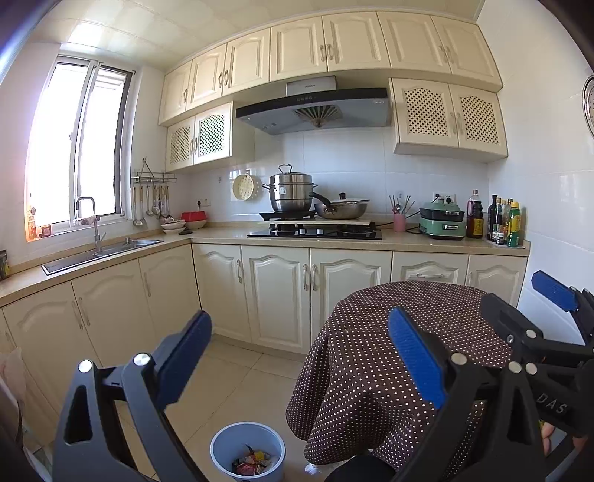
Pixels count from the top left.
1. Where along the depth axis is the point at (445, 279), counting from the camera? A rough figure will do. Tell me briefly.
Roughly 37 inches.
2. is the point at (328, 276) behind the point at (433, 368) depth-wise
yes
3. depth from camera for the point at (454, 132)
A rough figure will do. Tell me briefly.
39 inches or so.
4. Which of the point at (413, 190) and the point at (225, 411) is at the front, depth-wise? Tell me briefly.
The closer one is the point at (225, 411).
